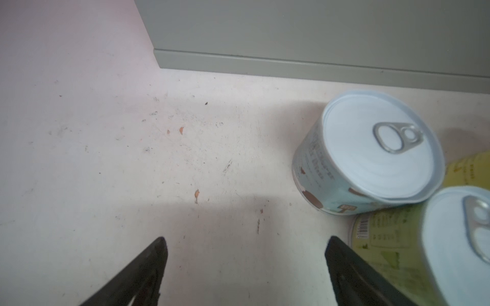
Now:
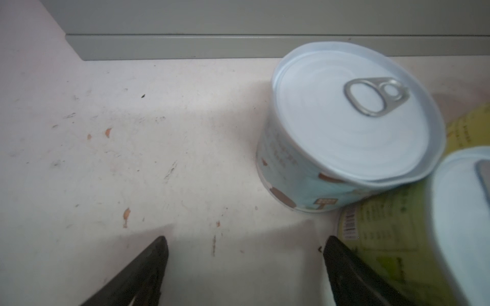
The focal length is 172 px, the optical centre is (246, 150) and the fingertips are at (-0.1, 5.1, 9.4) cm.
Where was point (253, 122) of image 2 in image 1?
[292, 135]
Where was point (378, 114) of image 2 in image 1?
[396, 151]
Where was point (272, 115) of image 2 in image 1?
[319, 141]
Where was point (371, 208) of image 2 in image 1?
[382, 218]
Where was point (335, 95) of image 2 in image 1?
[366, 133]
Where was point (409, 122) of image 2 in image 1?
[418, 160]
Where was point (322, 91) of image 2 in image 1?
[356, 128]
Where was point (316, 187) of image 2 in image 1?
[343, 196]
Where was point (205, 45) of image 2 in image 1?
[257, 65]
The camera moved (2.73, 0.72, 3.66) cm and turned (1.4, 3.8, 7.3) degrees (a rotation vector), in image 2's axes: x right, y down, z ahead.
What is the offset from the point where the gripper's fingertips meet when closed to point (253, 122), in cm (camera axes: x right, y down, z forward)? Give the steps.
In image 1: (292, 135)
Lens distortion: small
Corrected for the turn = (292, 135) rotated by (-1.4, -3.8, -7.3) degrees = (278, 135)
Disparity in x = 278 - 253 = 25 px
Pixels from centre = 278 - 246 = 32 px
Depth = (focal length * move right - pixels from centre * move ahead) / disparity = (172 * 2.73 - 32 * 3.66) / 25 = (469.56 - 117.12) / 25 = 352.44 / 25 = 14.1 cm
Right of the camera = (x - centre x) * depth / focal length = (253 - 246) * 14.1 / 172 = 0.6 cm
Down from the camera = (y - centre y) * depth / focal length = (122 - 150) * 14.1 / 172 = -2.3 cm
From the fingertips = (right, down, depth) - fingertips = (0.6, -2.3, 14.1) - (-0.1, 5.1, 9.4) = (0.7, -7.4, 4.7) cm
Is that point where the fingertips would close? no
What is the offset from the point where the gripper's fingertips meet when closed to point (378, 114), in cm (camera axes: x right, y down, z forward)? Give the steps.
In image 1: (396, 151)
Lens distortion: small
Corrected for the turn = (396, 151) rotated by (-1.4, -3.8, -7.3) degrees = (376, 138)
Disparity in y = 138 - 114 = 24 px
Pixels from centre = 138 - 150 = -12 px
Depth = (focal length * move down - pixels from centre * move ahead) / disparity = (172 * 0.72 - (-12) * 3.66) / 24 = (123.84 - (-43.92)) / 24 = 167.76 / 24 = 7.0 cm
Right of the camera = (x - centre x) * depth / focal length = (378 - 246) * 7.0 / 172 = 5.4 cm
Down from the camera = (y - centre y) * depth / focal length = (114 - 150) * 7.0 / 172 = -1.5 cm
From the fingertips = (right, down, depth) - fingertips = (5.4, -1.5, 7.0) - (-0.1, 5.1, 9.4) = (5.5, -6.6, -2.4) cm
Is that point where the fingertips would close? no
